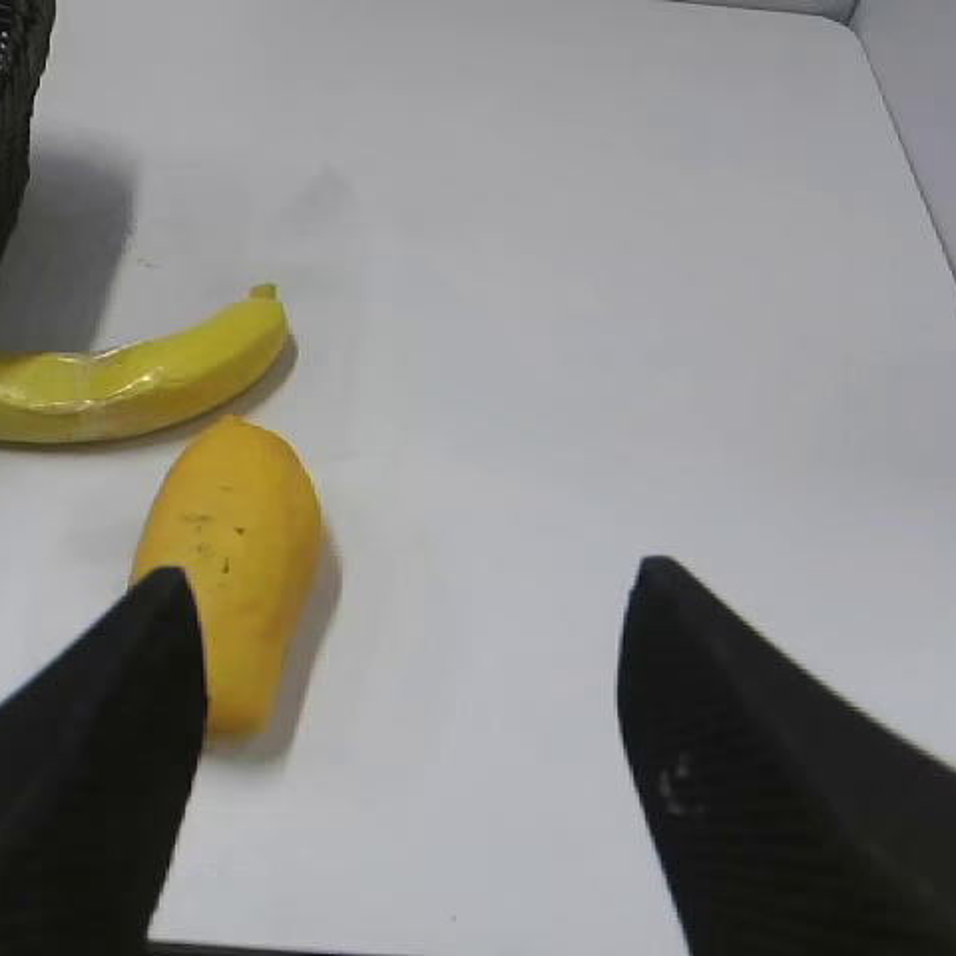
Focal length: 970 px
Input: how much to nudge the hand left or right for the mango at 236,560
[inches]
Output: 2.2 in to the left
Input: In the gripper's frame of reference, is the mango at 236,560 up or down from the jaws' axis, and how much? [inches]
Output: 3.7 in down
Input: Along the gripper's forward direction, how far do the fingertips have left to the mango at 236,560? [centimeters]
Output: 17.4 cm
